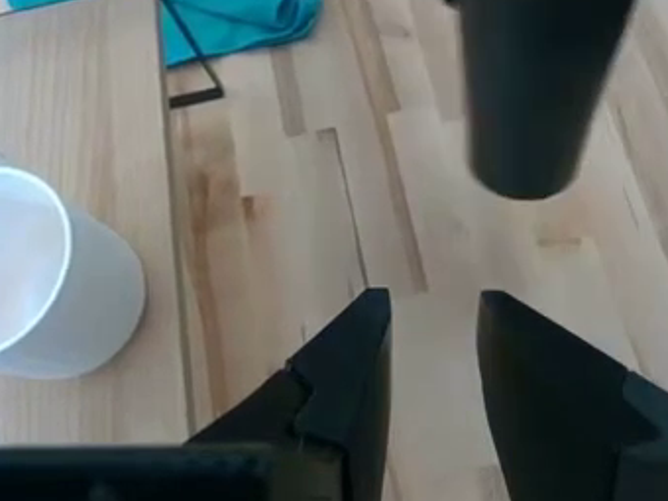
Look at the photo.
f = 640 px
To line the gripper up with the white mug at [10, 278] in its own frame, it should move 19.1 cm left and 8.4 cm down.
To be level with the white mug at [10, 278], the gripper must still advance 18.3 cm.
